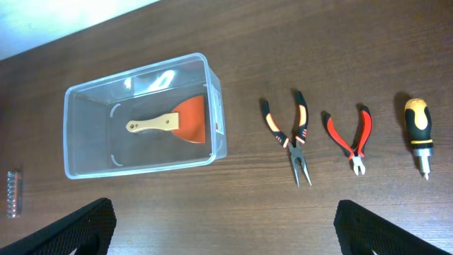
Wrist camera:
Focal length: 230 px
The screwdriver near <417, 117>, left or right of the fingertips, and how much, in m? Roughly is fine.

Right 0.28 m.

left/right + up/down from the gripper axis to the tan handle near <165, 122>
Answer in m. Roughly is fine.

Left 0.12 m, down 0.12 m.

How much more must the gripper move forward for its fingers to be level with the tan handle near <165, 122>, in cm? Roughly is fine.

Approximately 36 cm.

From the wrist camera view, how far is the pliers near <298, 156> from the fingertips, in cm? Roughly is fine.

Approximately 33 cm.

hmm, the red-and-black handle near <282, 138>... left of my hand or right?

Right.

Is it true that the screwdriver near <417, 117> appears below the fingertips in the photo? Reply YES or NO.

NO.

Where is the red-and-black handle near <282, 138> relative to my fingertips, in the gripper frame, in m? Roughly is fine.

Right 0.10 m, down 0.12 m, forward 0.29 m.

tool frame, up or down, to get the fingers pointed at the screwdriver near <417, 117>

Down.

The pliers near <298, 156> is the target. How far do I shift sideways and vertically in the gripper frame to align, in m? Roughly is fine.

Right 0.13 m, down 0.14 m.

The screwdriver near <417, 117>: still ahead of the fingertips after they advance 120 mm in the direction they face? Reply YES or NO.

YES.

